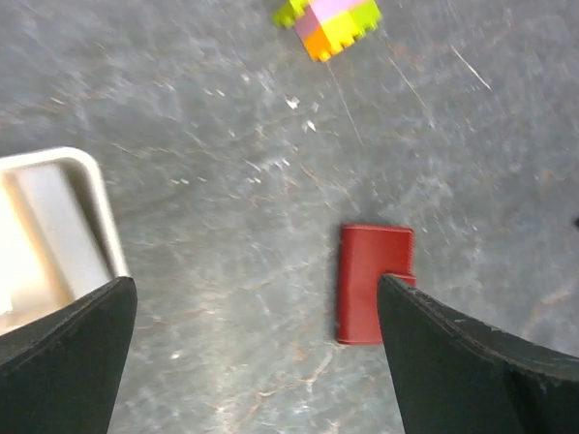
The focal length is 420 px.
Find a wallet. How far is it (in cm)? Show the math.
Location: (375, 246)
Opposite edges: (374, 344), (379, 226)
Span in pixels = √((379 - 374)² + (344 - 226)²) = 118 px
Actual span ≈ 10.5 cm
Distance = focal length · actual span / span in pixels = 420 · 10.5 / 118 = 37.4 cm
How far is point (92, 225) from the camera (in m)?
0.25
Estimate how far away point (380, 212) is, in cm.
39.7
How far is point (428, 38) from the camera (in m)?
0.43
